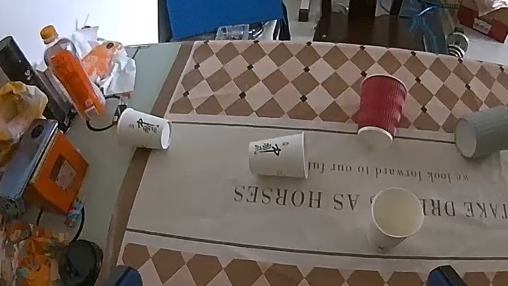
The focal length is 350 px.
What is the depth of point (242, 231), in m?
0.537
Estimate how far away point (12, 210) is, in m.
0.535
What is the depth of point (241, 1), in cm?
121.8
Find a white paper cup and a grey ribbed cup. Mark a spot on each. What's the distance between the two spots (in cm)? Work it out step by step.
White paper cup: at (396, 211), depth ≈ 45.6 cm
Grey ribbed cup: at (483, 132), depth ≈ 52.8 cm
Difference in the image plane ≈ 22.9 cm
Depth difference = 52.8 - 45.6 = 7.2 cm
Distance = √(difference in the image plane² + depth difference²) = √(22.9² + 7.2²) = 24.0 cm
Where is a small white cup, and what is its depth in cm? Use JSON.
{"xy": [138, 129], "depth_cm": 58.0}
